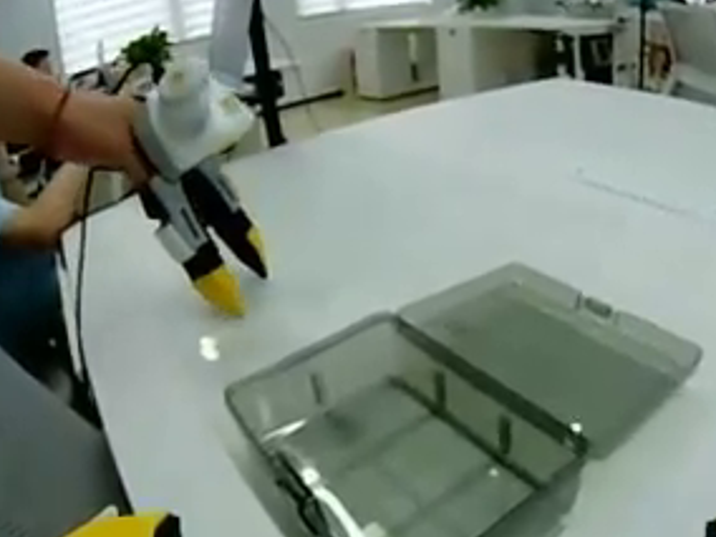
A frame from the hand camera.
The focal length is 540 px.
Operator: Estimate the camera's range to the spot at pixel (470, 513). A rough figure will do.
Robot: around 240 mm
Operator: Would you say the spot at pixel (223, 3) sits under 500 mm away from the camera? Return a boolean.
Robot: false
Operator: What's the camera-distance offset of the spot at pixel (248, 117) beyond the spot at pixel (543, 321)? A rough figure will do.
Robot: around 60 mm
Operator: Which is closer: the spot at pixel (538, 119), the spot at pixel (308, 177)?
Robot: the spot at pixel (308, 177)
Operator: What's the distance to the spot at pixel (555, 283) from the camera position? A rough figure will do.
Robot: around 356 mm
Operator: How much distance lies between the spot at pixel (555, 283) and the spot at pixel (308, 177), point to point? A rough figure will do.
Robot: around 456 mm
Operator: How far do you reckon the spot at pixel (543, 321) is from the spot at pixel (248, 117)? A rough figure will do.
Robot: around 263 mm
